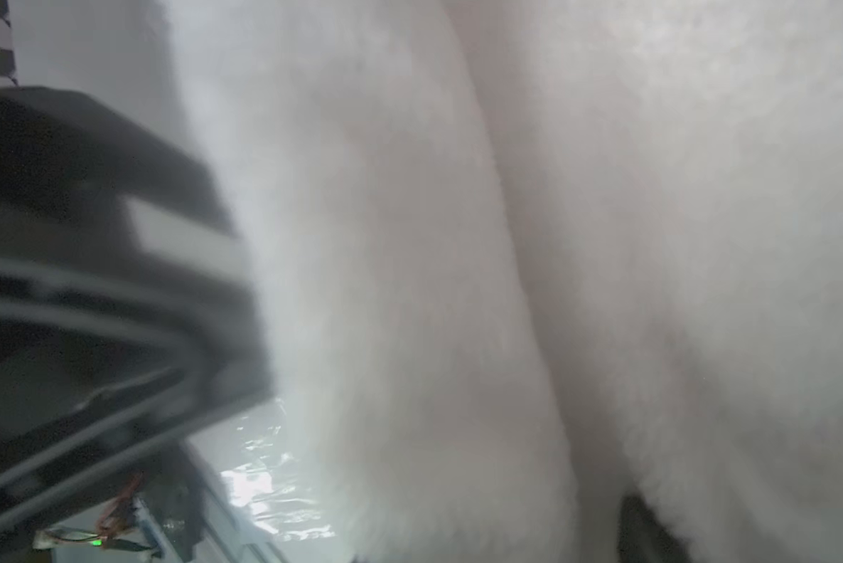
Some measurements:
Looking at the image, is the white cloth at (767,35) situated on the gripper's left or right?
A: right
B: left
A
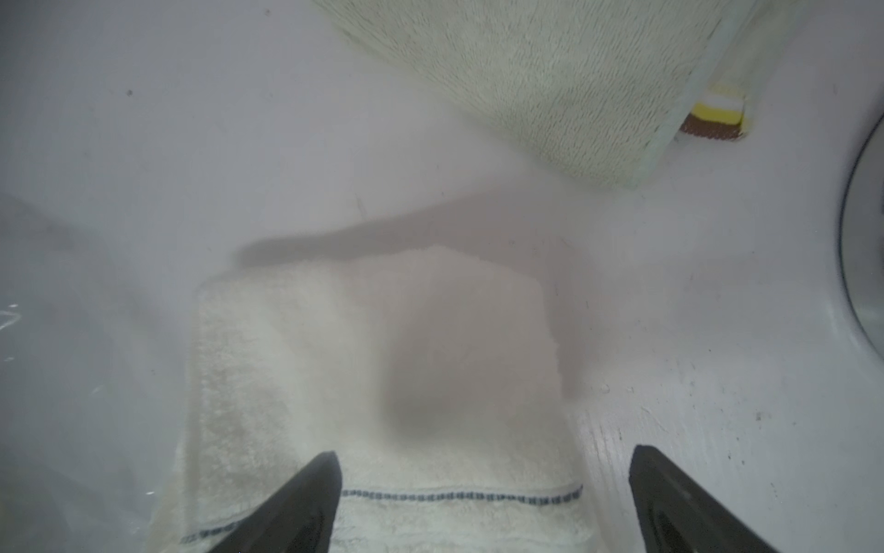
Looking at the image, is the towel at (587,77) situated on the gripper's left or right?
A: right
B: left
A
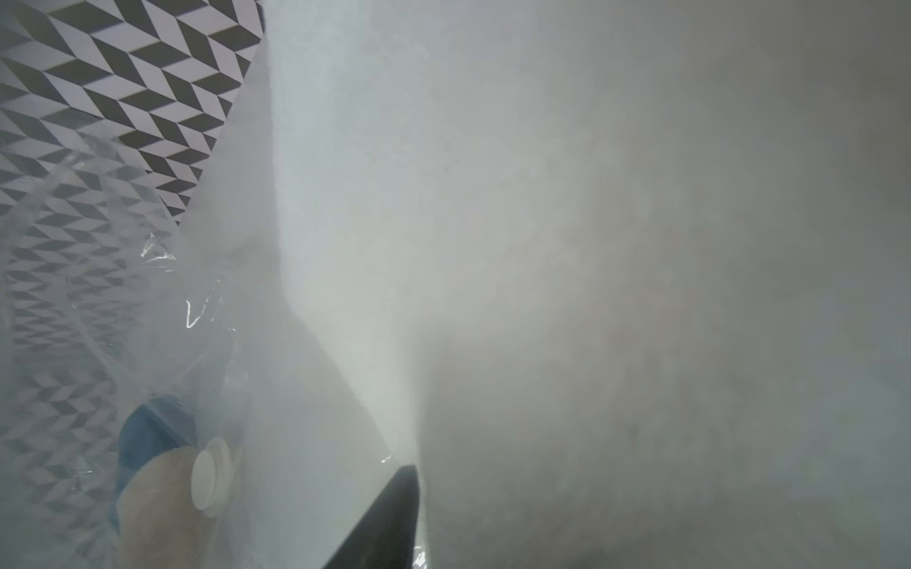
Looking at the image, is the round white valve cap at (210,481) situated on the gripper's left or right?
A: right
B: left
B
